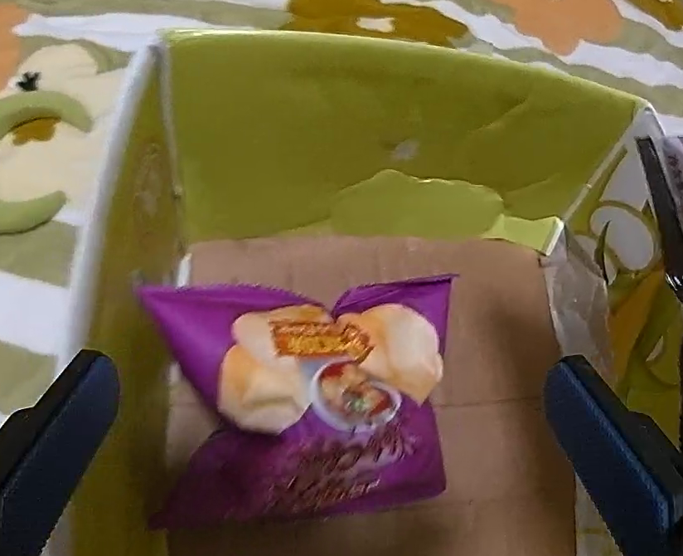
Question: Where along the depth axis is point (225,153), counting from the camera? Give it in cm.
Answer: 21.9 centimeters

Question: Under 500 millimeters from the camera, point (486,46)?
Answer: No

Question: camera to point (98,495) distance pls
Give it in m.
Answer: 0.134 meters

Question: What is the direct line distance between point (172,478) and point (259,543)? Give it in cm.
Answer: 5.0 centimeters

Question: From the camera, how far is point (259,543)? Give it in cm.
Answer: 21.6 centimeters

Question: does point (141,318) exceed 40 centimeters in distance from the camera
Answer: No

